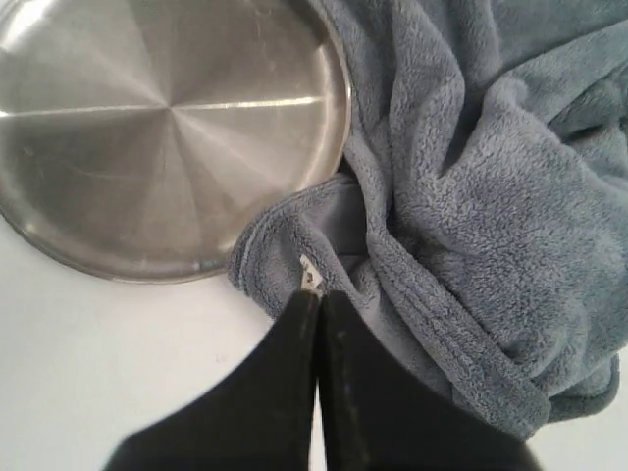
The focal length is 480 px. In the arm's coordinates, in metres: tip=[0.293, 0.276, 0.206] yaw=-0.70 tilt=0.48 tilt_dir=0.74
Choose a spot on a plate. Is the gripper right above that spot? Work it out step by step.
Plate: pixel (166, 129)
Where the gripper would land: (287, 301)
Gap right in the picture ≈ -0.089 m
Gap up in the picture ≈ 0.120 m
Picture right, in the arm's axes = (cos(yaw), sin(yaw)) = (cos(-0.70), sin(-0.70)) = (0.765, -0.644)
Picture up, in the arm's axes = (-sin(yaw), cos(yaw)) = (0.644, 0.765)
Move = gap right * picture right + gap up * picture up = -0.089 * (0.765, -0.644) + 0.120 * (0.644, 0.765) = (0.009, 0.149) m
Goal = tip + move = (0.293, 0.276) + (0.009, 0.149) = (0.302, 0.425) m
Length of the move = sqrt(0.009^2 + 0.149^2) = 0.149 m
Lined up (within 0.02 m)? 0.149 >= 0.02, so no
